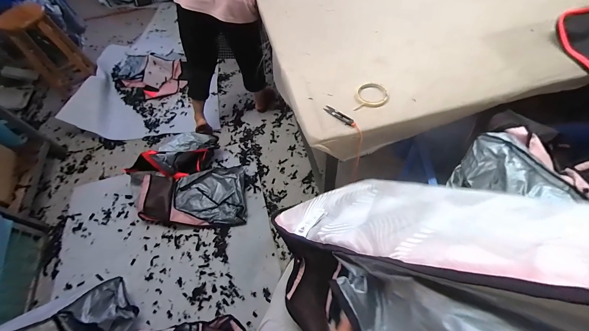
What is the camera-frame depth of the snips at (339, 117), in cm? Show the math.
Opposite edges: (324, 107), (353, 125)
True span across the line of sight: about 9.5 cm
Apparent span = sqrt((353 - 324)^2 + (125 - 107)^2) = 34 px
Focal length: about 260 px
Distance = focal length * true span / apparent span = 260 * 9.5 / 34 = 72.6 cm
